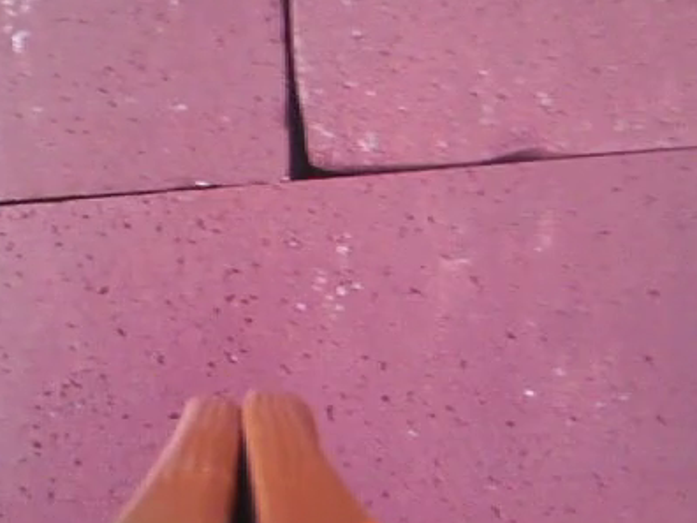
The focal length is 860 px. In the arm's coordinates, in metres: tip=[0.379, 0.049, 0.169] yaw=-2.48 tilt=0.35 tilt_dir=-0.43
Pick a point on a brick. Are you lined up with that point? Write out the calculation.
Brick: at (358, 370)
Going straight down, the gripper lands at: (315, 312)
Gap right in the picture ~ 0.013 m
Gap up in the picture ~ -0.017 m
Picture right, in the arm's axes = (cos(yaw), sin(yaw)) = (cos(-2.48), sin(-2.48)) = (-0.789, -0.614)
Picture up, in the arm's axes = (-sin(yaw), cos(yaw)) = (0.614, -0.789)
Move = gap right * picture right + gap up * picture up = 0.013 * (-0.789, -0.614) + (-0.017) * (0.614, -0.789) = (-0.021, 0.005) m
New position = tip + move = (0.379, 0.049) + (-0.021, 0.005) = (0.358, 0.054) m
Length of the move = sqrt((-0.021)**2 + 0.005**2) = 0.022 m
Lined up (within 0.02 m)? 0.022 >= 0.02, so no
